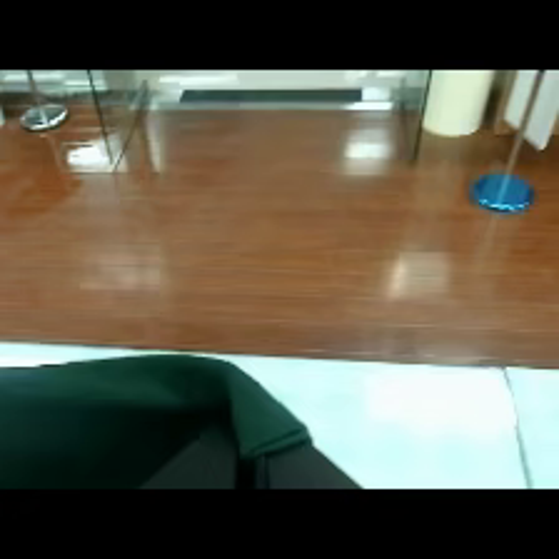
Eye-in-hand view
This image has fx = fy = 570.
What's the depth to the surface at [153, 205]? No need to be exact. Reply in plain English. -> Roughly 1175mm.
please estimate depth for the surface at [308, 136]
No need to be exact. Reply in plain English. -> Roughly 1329mm from the viewpoint.
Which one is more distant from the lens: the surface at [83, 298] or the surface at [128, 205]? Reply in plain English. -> The surface at [128, 205] is deeper.
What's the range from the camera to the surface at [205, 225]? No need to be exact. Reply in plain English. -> I'd estimate 1121mm.
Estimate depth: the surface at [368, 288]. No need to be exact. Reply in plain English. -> I'd say 983mm.
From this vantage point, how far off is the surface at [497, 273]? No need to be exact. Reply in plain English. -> 989mm or so.
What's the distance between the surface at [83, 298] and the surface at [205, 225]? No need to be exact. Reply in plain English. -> I'd say 279mm.
